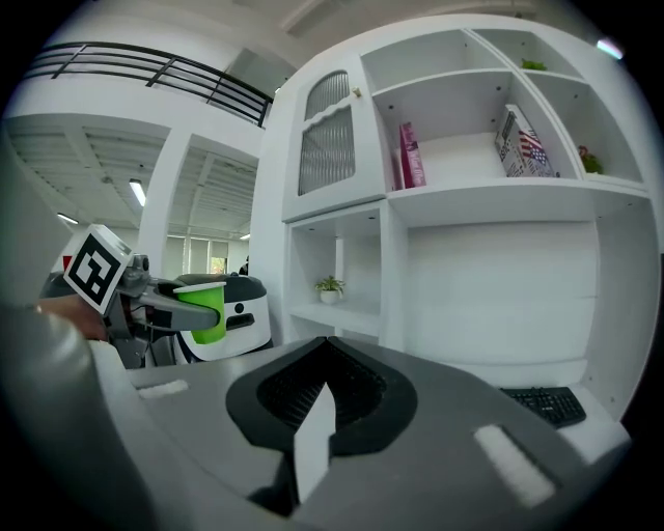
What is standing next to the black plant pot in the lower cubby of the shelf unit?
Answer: The pot there is white, and nothing stands beside it.
What's the spatial distance between the cup located at (213, 334) and the point at (282, 236)?
Answer: About 873 mm
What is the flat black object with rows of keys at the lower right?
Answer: A keyboard
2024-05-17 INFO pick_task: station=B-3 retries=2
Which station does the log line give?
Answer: B-3
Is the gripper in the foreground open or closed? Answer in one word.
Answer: Closed
Can you tell me which is farther away, the point at (319, 167) or the point at (214, 324)?
Answer: The point at (319, 167)
